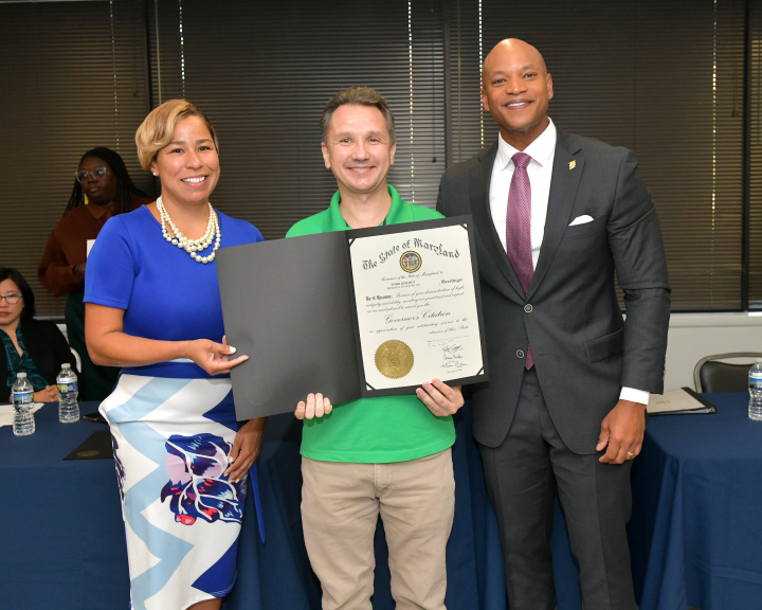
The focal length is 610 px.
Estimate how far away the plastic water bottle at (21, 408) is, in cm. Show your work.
Edges: (21, 372), (23, 435)
Actual size: about 22.3 cm
Apparent size = sqrt((23 - 21)^2 + (435 - 372)^2) = 63 px
Distance from the camera = focal length * actual size / apparent size = 610 * 22.3 / 63 = 215.9 cm
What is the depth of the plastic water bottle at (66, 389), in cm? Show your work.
Edges: (66, 363), (69, 423)
Actual size: about 22.7 cm
Apparent size = sqrt((69 - 66)^2 + (423 - 363)^2) = 60 px
Distance from the camera = focal length * actual size / apparent size = 610 * 22.7 / 60 = 230.8 cm
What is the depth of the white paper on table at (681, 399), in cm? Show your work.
Edges: (646, 408), (715, 406)
Actual size: about 25.6 cm
Apparent size = sqrt((715 - 646)^2 + (408 - 406)^2) = 69 px
Distance from the camera = focal length * actual size / apparent size = 610 * 25.6 / 69 = 226.3 cm
